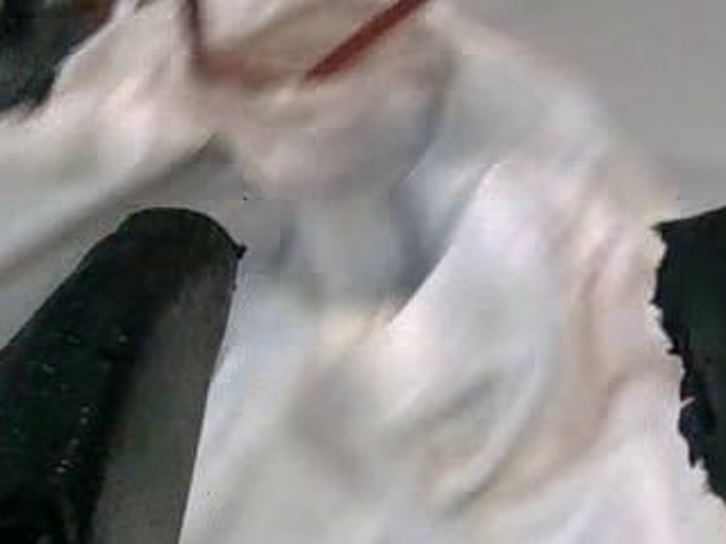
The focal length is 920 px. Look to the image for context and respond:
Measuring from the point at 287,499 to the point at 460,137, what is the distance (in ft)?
0.436

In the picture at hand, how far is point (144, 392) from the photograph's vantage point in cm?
7.5

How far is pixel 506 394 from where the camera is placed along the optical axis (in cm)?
25.4

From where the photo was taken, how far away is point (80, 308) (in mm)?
78

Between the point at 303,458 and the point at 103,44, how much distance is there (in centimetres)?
19.6

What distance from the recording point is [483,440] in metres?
0.247

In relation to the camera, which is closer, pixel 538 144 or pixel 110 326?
pixel 110 326

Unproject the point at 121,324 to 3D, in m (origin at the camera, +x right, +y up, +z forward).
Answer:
(-0.019, -0.004, 0.076)

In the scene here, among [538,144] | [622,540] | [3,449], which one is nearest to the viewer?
[3,449]

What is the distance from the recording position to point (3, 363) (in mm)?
74

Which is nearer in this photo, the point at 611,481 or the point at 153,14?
the point at 611,481

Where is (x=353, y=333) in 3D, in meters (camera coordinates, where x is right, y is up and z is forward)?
(-0.002, -0.018, 0.281)

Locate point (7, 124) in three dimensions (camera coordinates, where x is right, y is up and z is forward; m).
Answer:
(-0.132, 0.055, 0.340)

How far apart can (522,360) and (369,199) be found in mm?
83

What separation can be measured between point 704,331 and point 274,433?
182 millimetres

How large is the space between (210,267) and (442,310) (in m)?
0.184

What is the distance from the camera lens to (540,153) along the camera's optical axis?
294 millimetres

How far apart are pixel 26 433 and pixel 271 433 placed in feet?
0.642

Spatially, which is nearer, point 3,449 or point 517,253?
point 3,449

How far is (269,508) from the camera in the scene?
0.795 ft

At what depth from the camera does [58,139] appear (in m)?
0.331

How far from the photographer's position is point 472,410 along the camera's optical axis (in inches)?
10.01

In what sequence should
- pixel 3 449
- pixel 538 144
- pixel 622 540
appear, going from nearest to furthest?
pixel 3 449 → pixel 622 540 → pixel 538 144
